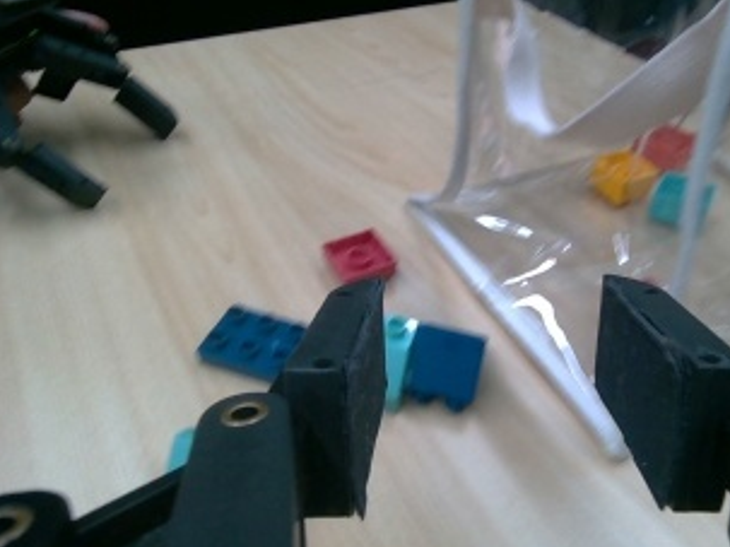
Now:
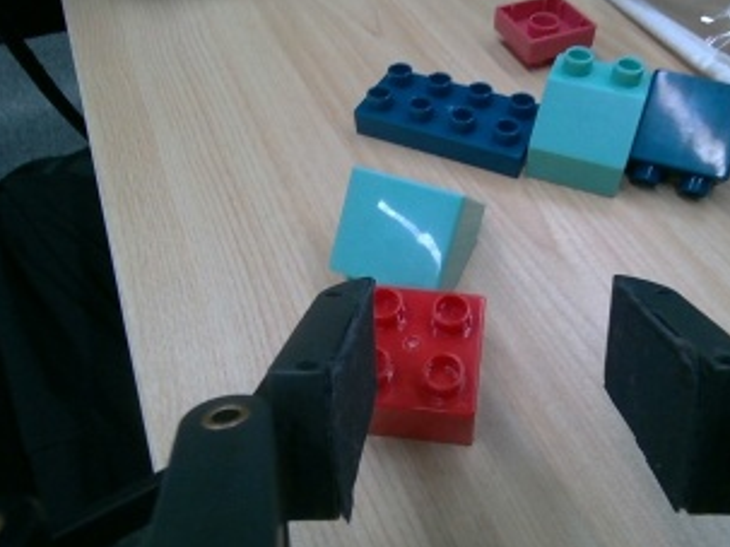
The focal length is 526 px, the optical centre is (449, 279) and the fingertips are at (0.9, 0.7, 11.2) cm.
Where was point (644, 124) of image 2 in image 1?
[412, 363]
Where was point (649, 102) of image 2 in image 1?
[413, 347]
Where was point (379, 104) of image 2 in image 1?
[216, 345]
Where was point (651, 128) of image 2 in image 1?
[417, 366]
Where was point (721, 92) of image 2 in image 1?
[463, 341]
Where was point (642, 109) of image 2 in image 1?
[408, 352]
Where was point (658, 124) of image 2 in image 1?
[422, 363]
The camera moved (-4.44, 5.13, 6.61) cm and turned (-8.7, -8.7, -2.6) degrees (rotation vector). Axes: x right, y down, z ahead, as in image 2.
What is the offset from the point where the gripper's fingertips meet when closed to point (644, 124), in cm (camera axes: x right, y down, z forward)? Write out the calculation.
In image 1: (412, 363)
Lens distortion: small
Corrected for the turn = (412, 363) rotated by (8.7, 8.7, 2.6) degrees = (490, 282)
Parallax in y = 282 − 124 = 158 px
Pixels from centre = 282 − 279 = 3 px
Depth = (focal length × move down − pixels from centre × move ahead) ÷ parallax = (526 × 5.13 − 3 × 6.61) ÷ 158 = (2698.38 − 19.83) ÷ 158 = 2678.55 ÷ 158 = 17.0 cm
Right of the camera = (x − centre x) × depth ÷ focal length = (644 − 449) × 17.0 ÷ 526 = 6.3 cm
Down from the camera = (y − centre y) × depth ÷ focal length = (124 − 279) × 17.0 ÷ 526 = -5.0 cm
Offset = (right, down, depth) − fingertips = (6.3, -5.0, 17.0) − (0.9, 0.7, 11.2) = (5.4, -5.7, 5.8) cm
If I closed now, would that point be between the fingertips? no
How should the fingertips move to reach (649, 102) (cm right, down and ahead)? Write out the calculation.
In image 1: (413, 347)
Lens distortion: small
Corrected for the turn = (413, 347) rotated by (8.7, 8.7, 2.6) degrees = (492, 267)
Parallax in y = 267 − 102 = 165 px
Pixels from centre = 267 − 279 = -12 px
Depth = (focal length × move down − pixels from centre × move ahead) ÷ parallax = (526 × 5.13 − (-12) × 6.61) ÷ 165 = (2698.38 − (-79.32)) ÷ 165 = 2777.7 ÷ 165 = 16.8 cm
Right of the camera = (x − centre x) × depth ÷ focal length = (649 − 449) × 16.8 ÷ 526 = 6.4 cm
Down from the camera = (y − centre y) × depth ÷ focal length = (102 − 279) × 16.8 ÷ 526 = -5.7 cm
Offset = (right, down, depth) − fingertips = (6.4, -5.7, 16.8) − (0.9, 0.7, 11.2) = (5.5, -6.4, 5.6) cm
If I closed now, would that point be between the fingertips? no
